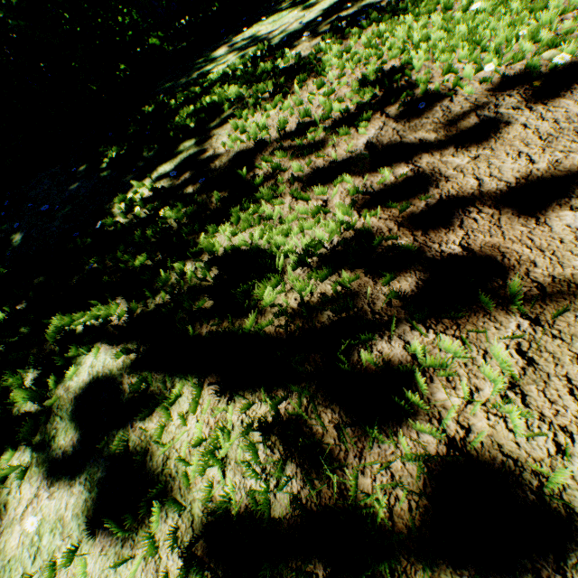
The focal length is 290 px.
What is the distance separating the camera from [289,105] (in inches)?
120

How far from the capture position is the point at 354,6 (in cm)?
404

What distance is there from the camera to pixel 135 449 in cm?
148

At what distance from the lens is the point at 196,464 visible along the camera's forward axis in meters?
1.25

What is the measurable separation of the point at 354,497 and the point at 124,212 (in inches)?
121

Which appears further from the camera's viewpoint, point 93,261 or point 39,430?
point 93,261

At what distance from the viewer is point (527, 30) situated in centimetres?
226

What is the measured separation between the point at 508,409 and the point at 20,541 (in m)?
2.31

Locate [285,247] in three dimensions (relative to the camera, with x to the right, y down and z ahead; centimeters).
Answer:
(-2, -27, 185)

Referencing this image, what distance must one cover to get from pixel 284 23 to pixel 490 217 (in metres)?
5.33

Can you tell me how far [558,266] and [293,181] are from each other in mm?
1769

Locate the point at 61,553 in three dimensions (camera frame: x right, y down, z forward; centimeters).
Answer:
(-104, 121, 133)

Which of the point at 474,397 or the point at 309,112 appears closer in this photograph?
the point at 474,397

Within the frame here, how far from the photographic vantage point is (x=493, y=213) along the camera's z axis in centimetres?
163

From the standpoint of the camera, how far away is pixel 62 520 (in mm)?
1405

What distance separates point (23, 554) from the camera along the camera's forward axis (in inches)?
54.3

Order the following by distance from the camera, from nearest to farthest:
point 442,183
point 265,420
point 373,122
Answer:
point 265,420, point 442,183, point 373,122

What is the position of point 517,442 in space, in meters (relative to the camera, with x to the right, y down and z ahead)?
(0.84, 0.57, 1.07)

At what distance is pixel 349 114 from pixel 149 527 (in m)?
3.21

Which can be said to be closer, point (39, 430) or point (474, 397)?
point (474, 397)

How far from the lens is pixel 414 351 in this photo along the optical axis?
1.33 metres

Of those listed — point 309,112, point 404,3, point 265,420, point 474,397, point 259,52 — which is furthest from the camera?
point 259,52

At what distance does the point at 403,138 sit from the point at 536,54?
1.10 metres
